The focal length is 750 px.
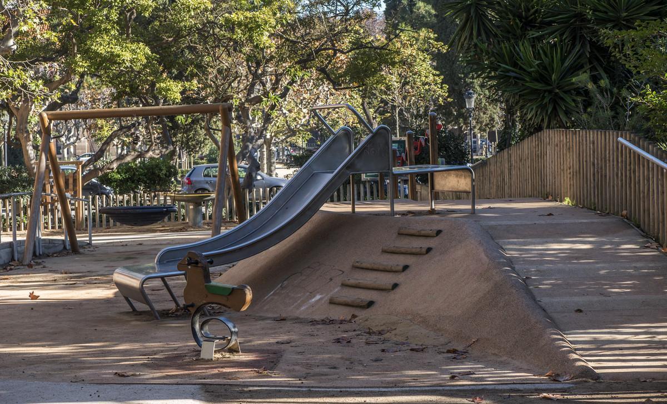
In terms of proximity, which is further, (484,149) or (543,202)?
(484,149)

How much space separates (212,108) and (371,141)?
3.27m

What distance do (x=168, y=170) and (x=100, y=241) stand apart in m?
7.89

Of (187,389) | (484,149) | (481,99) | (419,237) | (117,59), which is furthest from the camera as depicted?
(484,149)

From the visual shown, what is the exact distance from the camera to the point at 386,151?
1016cm

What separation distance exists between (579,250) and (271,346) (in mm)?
3722

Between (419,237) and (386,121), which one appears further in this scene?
(386,121)

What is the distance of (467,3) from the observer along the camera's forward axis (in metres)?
17.9

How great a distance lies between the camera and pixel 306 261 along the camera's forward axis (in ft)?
32.4

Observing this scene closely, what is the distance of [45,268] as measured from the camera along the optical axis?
13312 millimetres

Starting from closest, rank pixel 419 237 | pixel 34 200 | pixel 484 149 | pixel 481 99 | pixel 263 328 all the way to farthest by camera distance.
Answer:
pixel 263 328, pixel 419 237, pixel 34 200, pixel 481 99, pixel 484 149

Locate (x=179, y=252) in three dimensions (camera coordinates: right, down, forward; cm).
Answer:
(-191, 62, 929)

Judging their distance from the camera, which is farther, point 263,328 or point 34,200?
point 34,200

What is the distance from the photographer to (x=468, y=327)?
22.4 ft

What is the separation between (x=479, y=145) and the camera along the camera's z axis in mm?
68500

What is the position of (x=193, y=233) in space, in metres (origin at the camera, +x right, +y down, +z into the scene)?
(-3.53, 0.80, 18.89)

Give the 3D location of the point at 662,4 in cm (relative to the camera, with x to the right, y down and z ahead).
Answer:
(643, -387, 1466)

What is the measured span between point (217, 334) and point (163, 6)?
18.3 m

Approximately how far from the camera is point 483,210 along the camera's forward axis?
10.9 metres

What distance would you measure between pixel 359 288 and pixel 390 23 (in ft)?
64.0

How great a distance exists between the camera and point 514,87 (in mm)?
15734

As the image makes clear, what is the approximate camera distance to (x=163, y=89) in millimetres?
21250

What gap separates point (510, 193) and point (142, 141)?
22424 mm
